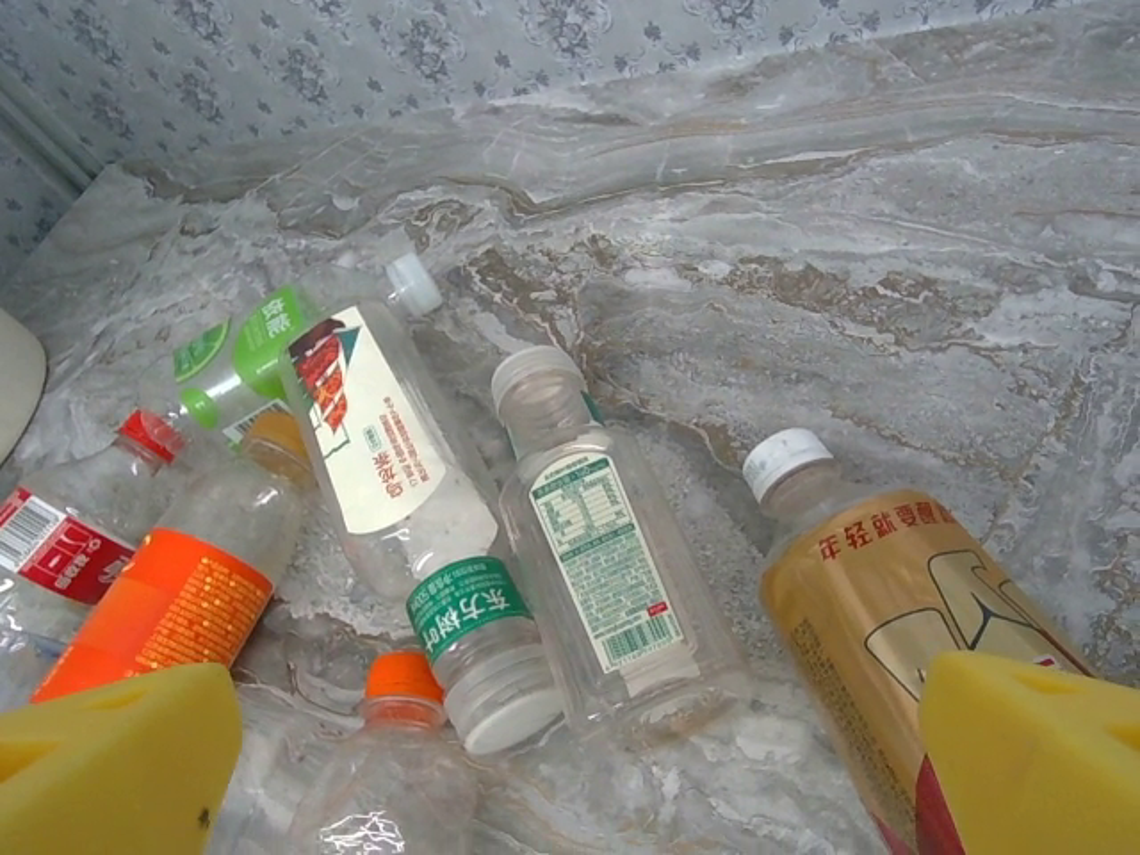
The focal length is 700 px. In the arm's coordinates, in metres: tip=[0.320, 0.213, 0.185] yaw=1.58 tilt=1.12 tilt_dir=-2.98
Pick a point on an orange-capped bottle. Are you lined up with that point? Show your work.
Orange-capped bottle: at (401, 777)
Where the gripper would land, going straight down: (741, 840)
Offset right in the image ≈ -0.100 m
Offset up in the image ≈ 0.018 m
Image right, in the arm's axes = (cos(yaw), sin(yaw)) = (cos(1.58), sin(1.58)) = (-0.009, 1.000)
Image up, in the arm's axes = (-sin(yaw), cos(yaw)) = (-1.000, -0.009)
Move = offset right × image right + offset up × image up = -0.100 × (-0.009, 1.000) + 0.018 × (-1.000, -0.009) = (-0.017, -0.100) m
New position = tip + move = (0.320, 0.213) + (-0.017, -0.100) = (0.303, 0.113) m
Distance to move = √((-0.017)² + (-0.100)²) = 0.101 m
Lined up (within 0.02 m)? 0.101 ≥ 0.02, so no
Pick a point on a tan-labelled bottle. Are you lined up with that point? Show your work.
Tan-labelled bottle: at (891, 615)
Where the gripper would land, going straight down: (741, 840)
Offset right in the image ≈ 0.053 m
Offset up in the image ≈ 0.042 m
Image right, in the arm's axes = (cos(yaw), sin(yaw)) = (cos(1.58), sin(1.58)) = (-0.009, 1.000)
Image up, in the arm's axes = (-sin(yaw), cos(yaw)) = (-1.000, -0.009)
Move = offset right × image right + offset up × image up = 0.053 × (-0.009, 1.000) + 0.042 × (-1.000, -0.009) = (-0.042, 0.053) m
New position = tip + move = (0.320, 0.213) + (-0.042, 0.053) = (0.278, 0.266) m
Distance to move = √((-0.042)² + 0.053²) = 0.068 m
Lined up (within 0.02 m)? 0.068 ≥ 0.02, so no
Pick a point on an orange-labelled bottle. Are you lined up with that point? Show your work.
Orange-labelled bottle: at (157, 602)
Where the gripper would land, going straight down: (741, 840)
Offset right in the image ≈ -0.205 m
Offset up in the image ≈ 0.083 m
Image right, in the arm's axes = (cos(yaw), sin(yaw)) = (cos(1.58), sin(1.58)) = (-0.009, 1.000)
Image up, in the arm's axes = (-sin(yaw), cos(yaw)) = (-1.000, -0.009)
Move = offset right × image right + offset up × image up = -0.205 × (-0.009, 1.000) + 0.083 × (-1.000, -0.009) = (-0.081, -0.206) m
New position = tip + move = (0.320, 0.213) + (-0.081, -0.206) = (0.239, 0.007) m
Distance to move = √((-0.081)² + (-0.206)²) = 0.221 m
Lined up (within 0.02 m)? 0.221 ≥ 0.02, so no
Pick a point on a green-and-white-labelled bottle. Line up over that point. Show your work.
Green-and-white-labelled bottle: at (615, 563)
Where the gripper would land, going straight down: (741, 840)
Offset right in the image ≈ -0.021 m
Offset up in the image ≈ 0.071 m
Image right, in the arm's axes = (cos(yaw), sin(yaw)) = (cos(1.58), sin(1.58)) = (-0.009, 1.000)
Image up, in the arm's axes = (-sin(yaw), cos(yaw)) = (-1.000, -0.009)
Move = offset right × image right + offset up × image up = -0.021 × (-0.009, 1.000) + 0.071 × (-1.000, -0.009) = (-0.071, -0.022) m
New position = tip + move = (0.320, 0.213) + (-0.071, -0.022) = (0.249, 0.191) m
Distance to move = √((-0.071)² + (-0.022)²) = 0.074 m
Lined up before the move (within 0.02 m)? 0.074 ≥ 0.02, so no
